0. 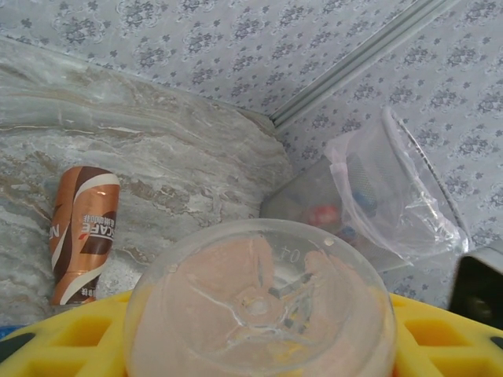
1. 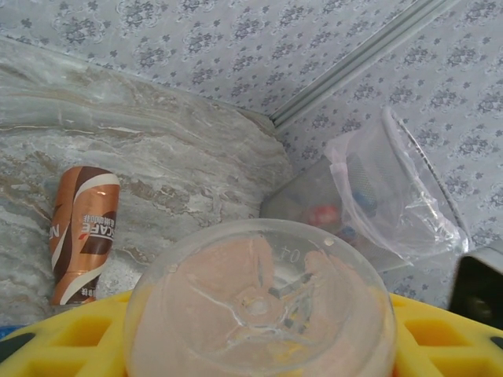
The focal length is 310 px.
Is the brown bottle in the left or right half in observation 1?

left

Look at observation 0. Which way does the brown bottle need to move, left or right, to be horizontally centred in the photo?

right

